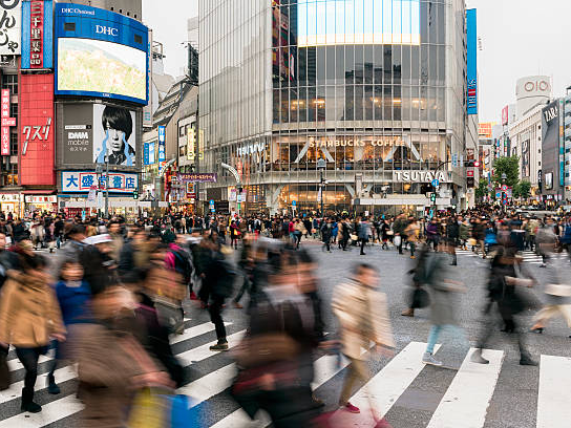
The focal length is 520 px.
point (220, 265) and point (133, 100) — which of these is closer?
point (220, 265)

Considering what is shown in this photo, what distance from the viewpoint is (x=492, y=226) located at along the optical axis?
28765 millimetres

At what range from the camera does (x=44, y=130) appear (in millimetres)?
65681

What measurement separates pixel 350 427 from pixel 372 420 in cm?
40

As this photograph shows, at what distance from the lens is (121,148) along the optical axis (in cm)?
6897

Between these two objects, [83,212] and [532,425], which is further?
[83,212]

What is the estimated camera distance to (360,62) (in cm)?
5674

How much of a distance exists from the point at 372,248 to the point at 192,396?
25.0 meters

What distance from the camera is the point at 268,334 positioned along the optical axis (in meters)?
4.34

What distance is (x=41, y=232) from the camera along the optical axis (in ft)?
98.2

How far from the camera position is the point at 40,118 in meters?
65.6

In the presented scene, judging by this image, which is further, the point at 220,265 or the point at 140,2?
the point at 140,2

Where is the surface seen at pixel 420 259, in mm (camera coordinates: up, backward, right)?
(-881, -10048, 2603)

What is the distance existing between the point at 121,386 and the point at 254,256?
24.5ft

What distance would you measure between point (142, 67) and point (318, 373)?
7020cm

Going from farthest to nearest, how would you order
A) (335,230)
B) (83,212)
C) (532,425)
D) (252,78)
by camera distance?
(252,78)
(83,212)
(335,230)
(532,425)

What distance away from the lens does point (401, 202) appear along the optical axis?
173 ft

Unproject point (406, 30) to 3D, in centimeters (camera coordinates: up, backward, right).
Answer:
(1978, -5627, 1310)

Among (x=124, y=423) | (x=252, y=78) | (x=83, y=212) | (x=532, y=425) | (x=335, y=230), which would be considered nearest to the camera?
(x=124, y=423)

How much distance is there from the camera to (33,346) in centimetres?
595

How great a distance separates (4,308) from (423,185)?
53.4 metres

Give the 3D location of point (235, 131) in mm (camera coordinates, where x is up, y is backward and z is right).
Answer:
(10589, -67378, -6396)

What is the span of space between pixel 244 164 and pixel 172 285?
5926 cm
